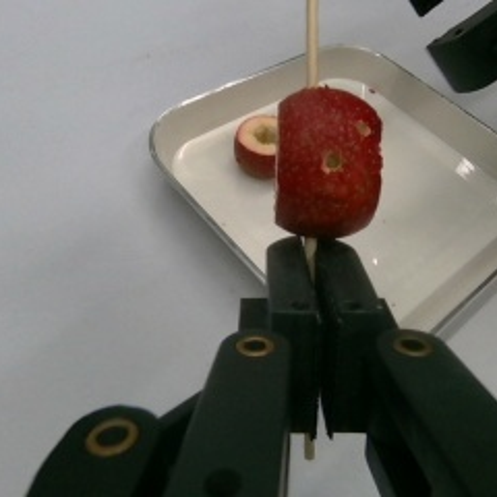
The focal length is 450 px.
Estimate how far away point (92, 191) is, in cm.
20.2
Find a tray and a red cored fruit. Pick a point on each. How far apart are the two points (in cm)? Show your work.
Tray: pixel (469, 199), depth ≈ 22.0 cm
Red cored fruit: pixel (330, 158), depth ≈ 8.9 cm
Offset across the image ≈ 8.8 cm
Depth offset = 22.0 - 8.9 = 13.1 cm
Straight-line distance = sqrt(offset across the image^2 + depth offset^2) = sqrt(8.8^2 + 13.1^2) = 15.8 cm
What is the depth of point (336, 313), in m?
0.077
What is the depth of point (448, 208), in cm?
21.5
